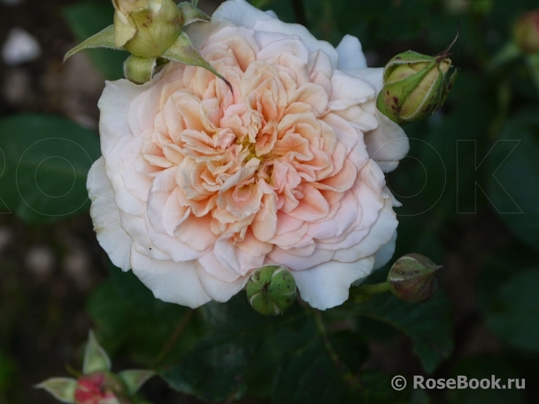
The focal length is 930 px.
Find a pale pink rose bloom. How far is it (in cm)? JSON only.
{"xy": [247, 164], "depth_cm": 25.7}
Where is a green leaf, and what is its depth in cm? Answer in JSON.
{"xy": [237, 349], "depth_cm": 31.9}
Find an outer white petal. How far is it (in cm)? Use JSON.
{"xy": [271, 26], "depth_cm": 26.5}
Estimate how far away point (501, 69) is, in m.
0.434
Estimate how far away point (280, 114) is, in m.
0.259
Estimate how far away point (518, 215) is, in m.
0.400
